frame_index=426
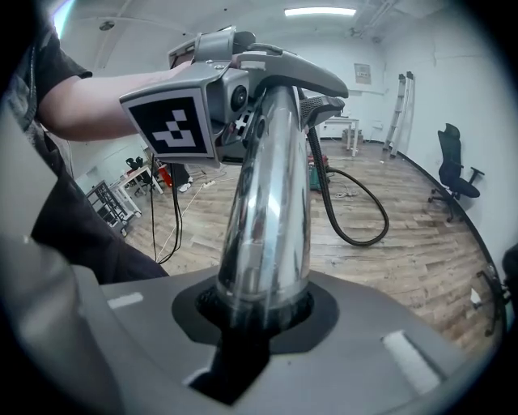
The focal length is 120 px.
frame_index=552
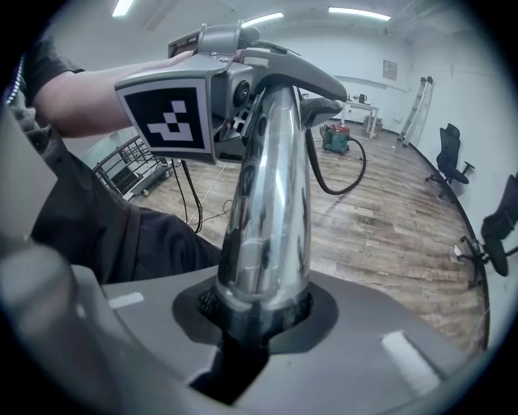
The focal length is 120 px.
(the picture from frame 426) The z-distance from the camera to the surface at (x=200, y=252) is 107.2 cm.
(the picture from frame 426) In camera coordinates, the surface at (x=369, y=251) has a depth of 74.4 cm.
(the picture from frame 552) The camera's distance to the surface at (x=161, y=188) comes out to 191.3 cm.
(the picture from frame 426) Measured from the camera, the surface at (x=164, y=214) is 173.8 cm away.
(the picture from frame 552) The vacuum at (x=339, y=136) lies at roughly 153.7 cm from the camera.
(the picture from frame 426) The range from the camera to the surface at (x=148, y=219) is 174.2 cm.
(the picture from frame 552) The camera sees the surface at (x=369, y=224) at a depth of 87.2 cm.
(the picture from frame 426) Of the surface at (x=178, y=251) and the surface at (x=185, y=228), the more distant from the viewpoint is the surface at (x=185, y=228).
